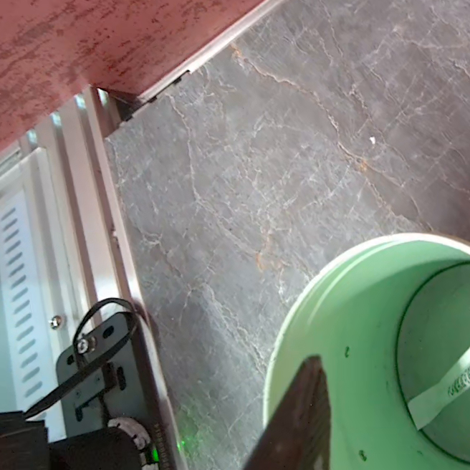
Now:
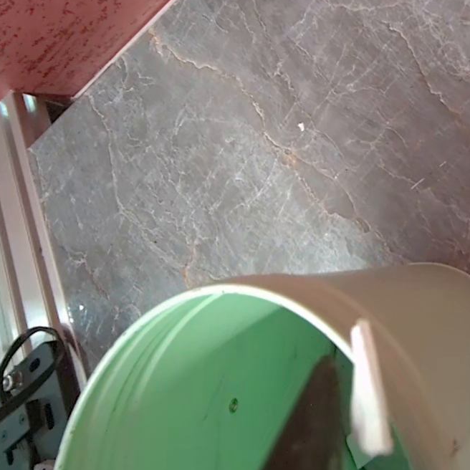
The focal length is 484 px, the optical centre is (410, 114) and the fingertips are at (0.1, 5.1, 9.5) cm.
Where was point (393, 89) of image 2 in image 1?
[456, 115]
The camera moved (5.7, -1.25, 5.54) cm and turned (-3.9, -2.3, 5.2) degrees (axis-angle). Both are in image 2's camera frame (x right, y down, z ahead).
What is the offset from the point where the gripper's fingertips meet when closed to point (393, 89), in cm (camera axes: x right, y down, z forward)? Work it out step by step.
Same point in image 1: (456, 115)
Lens distortion: small
Corrected for the turn = (456, 115) rotated by (3.9, 2.3, -5.2) degrees = (474, 77)
Disparity in x = 474 - 393 = 81 px
Pixels from centre = 474 - 410 = 64 px
Depth = (focal length · move right - pixels from centre · move ahead) / disparity = (484 · 5.7 - 64 · 5.54) / 81 = (2758.8 - 354.56) / 81 = 2404.24 / 81 = 29.7 cm
Right of the camera = (x - centre x) · depth / focal length = (393 - 410) · 29.7 / 484 = -1.0 cm
Down from the camera = (y - centre y) · depth / focal length = (89 - 114) · 29.7 / 484 = -1.5 cm
From the fingertips = (right, down, depth) - fingertips = (-1.0, -1.5, 29.7) - (0.1, 5.1, 9.5) = (-1.1, -6.6, 20.2) cm
If I closed now, would that point be between the fingertips? no
